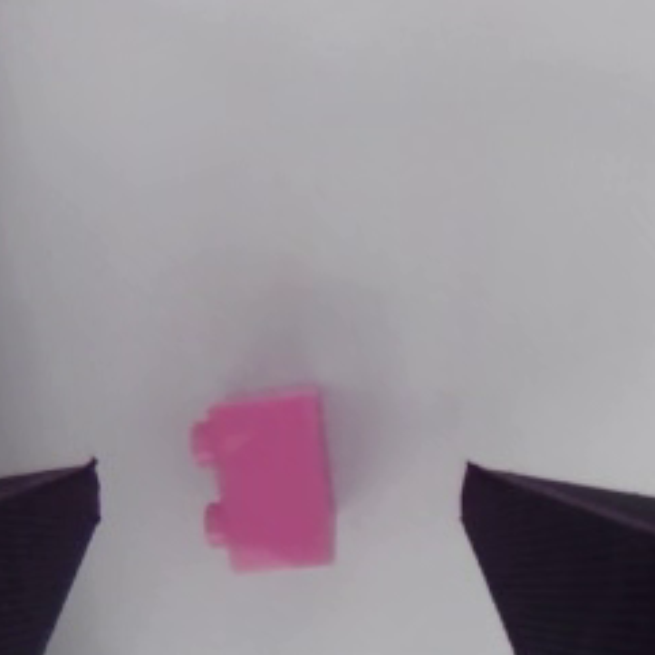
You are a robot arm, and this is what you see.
Q: Before the grasp: does the pink brick at (267,476) fit within a 1.7 inches grip aperture? Answer yes or no.
A: yes
Q: depth from camera for the pink brick at (267,476)
Use inches. Roughly is fine.
A: Maybe 4 inches.
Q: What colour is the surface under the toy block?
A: The surface is a pale grey or white.
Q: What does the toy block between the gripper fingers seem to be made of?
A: Plastic
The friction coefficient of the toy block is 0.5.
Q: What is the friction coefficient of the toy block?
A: 0.5
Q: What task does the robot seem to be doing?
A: It seems to be positioning its open gripper around a toy brick to pick it up.
